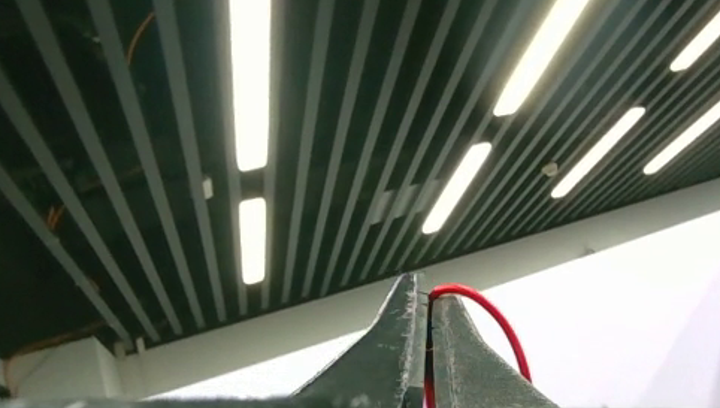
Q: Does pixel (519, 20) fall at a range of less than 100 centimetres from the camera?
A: no
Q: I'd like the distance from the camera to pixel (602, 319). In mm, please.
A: The depth is 881 millimetres.
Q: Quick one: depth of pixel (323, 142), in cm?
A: It's about 274.9 centimetres away.
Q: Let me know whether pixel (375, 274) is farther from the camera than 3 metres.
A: yes
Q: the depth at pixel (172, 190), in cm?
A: Roughly 271.6 centimetres.
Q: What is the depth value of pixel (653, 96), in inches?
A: It's about 131.2 inches away.
